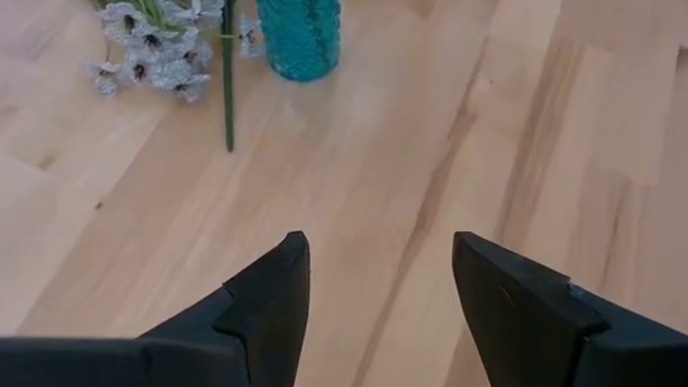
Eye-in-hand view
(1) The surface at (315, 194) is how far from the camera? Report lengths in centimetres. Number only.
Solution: 26.8
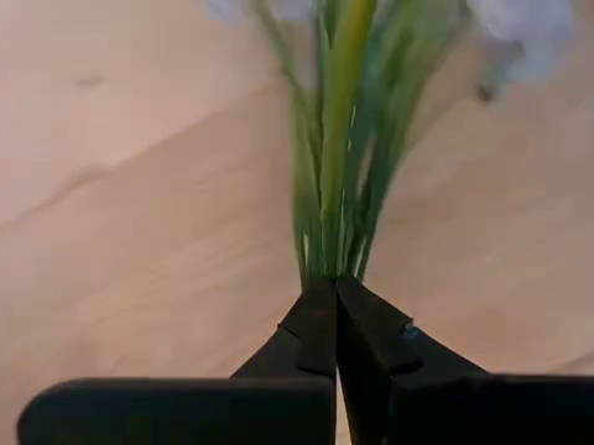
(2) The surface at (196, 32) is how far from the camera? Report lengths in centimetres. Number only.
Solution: 17.6
